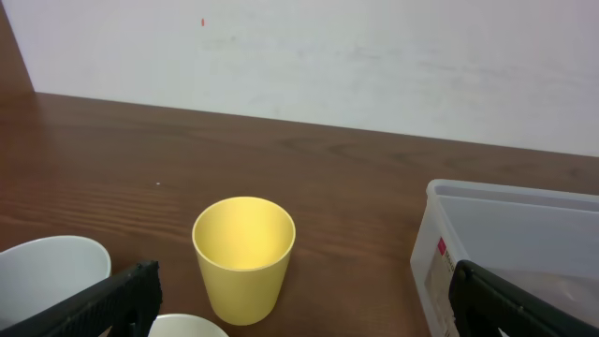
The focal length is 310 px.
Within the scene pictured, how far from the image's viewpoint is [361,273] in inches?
12.06

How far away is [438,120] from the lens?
589 millimetres

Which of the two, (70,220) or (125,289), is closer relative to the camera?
(125,289)

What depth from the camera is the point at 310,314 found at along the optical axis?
26.3 centimetres

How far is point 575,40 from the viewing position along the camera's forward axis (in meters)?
0.505

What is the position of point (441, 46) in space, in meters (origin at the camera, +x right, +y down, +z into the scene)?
(0.240, -0.211, 0.518)

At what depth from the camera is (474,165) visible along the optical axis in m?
0.535

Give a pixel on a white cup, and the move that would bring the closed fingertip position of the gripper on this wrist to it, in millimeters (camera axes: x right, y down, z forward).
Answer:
(47,275), offset (-170, 38, 107)

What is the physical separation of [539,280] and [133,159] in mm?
528

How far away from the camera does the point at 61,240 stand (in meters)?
0.198

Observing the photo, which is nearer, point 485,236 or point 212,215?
point 212,215

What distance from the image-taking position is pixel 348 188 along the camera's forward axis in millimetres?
433

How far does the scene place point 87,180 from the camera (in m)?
0.384

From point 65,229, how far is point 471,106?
64.8 cm

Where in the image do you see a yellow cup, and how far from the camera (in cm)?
(242, 257), 27.8 cm

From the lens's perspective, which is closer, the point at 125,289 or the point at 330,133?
the point at 125,289

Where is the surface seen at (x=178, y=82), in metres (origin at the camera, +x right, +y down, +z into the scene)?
(-0.236, -0.165, 0.579)

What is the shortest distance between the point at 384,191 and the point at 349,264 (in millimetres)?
154

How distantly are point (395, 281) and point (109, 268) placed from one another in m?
0.248
